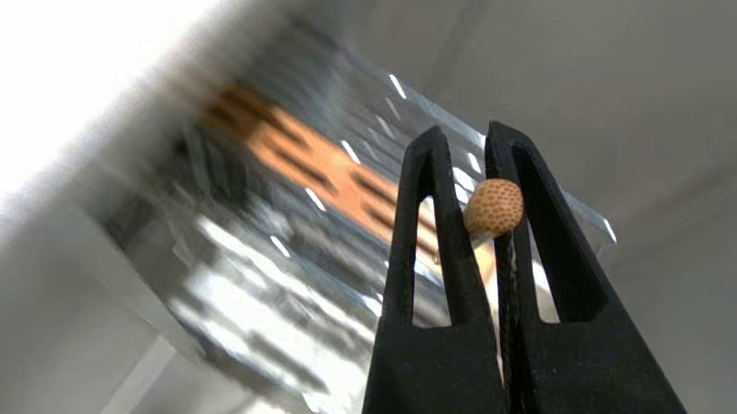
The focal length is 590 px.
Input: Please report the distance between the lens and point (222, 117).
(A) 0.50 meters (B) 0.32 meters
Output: (A)
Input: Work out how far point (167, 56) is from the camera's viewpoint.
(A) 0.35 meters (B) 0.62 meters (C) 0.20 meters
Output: (C)
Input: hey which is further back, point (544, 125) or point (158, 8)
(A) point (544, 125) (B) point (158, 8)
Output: (A)
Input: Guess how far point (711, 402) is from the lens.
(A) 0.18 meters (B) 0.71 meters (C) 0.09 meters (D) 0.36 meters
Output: (D)
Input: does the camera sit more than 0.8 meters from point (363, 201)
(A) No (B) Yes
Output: (A)
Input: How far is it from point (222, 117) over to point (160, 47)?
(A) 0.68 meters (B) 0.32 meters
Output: (B)
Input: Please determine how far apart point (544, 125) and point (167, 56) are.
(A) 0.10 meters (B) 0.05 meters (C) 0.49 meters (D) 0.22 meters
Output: (C)
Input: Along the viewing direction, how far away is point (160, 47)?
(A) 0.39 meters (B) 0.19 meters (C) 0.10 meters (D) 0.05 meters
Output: (B)
